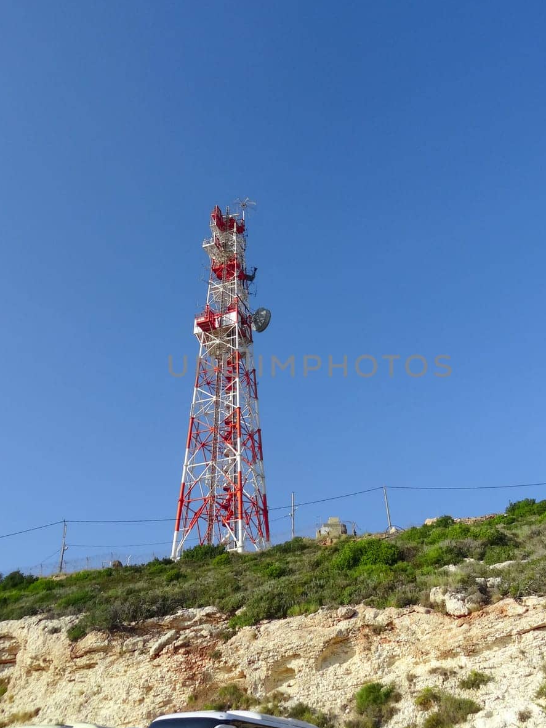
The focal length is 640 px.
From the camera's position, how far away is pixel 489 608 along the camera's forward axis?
2291cm

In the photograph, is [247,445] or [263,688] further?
[247,445]

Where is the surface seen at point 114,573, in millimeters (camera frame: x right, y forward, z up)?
(-10048, 41126, -13384)

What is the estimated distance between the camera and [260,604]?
89.6ft

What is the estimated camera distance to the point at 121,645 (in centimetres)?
2723

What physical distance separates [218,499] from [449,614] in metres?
25.4

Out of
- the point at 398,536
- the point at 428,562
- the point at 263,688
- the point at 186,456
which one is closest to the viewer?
the point at 263,688

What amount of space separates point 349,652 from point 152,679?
25.8ft

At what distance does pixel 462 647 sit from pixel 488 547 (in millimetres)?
8009

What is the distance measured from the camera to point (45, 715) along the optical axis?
26.1m

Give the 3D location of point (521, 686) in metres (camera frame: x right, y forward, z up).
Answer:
(7.89, 19.83, -10.27)

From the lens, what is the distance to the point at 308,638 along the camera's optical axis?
80.6 ft

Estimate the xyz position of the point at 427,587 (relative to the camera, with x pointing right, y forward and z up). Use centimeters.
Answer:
(629, 2559, -911)

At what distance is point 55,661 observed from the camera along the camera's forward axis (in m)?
28.2

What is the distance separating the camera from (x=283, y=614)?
2666cm

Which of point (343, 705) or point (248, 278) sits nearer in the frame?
point (343, 705)

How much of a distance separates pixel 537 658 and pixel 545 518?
53.8ft

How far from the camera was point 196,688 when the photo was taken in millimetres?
24453

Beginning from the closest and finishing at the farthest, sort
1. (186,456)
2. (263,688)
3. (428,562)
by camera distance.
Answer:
(263,688) → (428,562) → (186,456)

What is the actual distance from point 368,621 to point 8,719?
15.5 metres

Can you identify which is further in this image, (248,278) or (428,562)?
(248,278)

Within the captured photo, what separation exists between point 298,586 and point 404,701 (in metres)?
8.32

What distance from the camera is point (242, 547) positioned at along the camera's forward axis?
4359 cm
